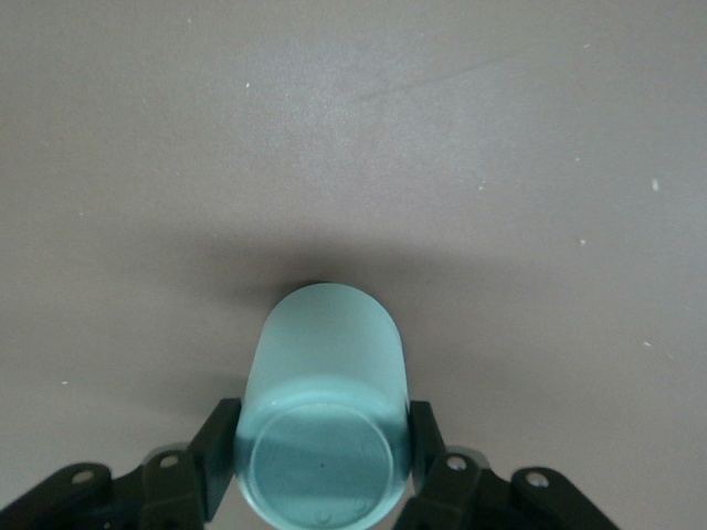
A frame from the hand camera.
**Compare the depth of point <629, 29> and the cup at <323, 374>; which is closer to the camera?**
The cup at <323, 374> is closer to the camera.

**Is the gap between the camera and point <193, 53> smaller than 26 cm?**
Yes

**the depth at point <108, 192>?**
Close to 20.1 cm.

**Please determine how far apart the cup at <323, 374> and point <423, 311> are.**
Approximately 9.3 cm.

**how far between point <133, 191> and point <193, 53>**
Looks like 6.9 cm.

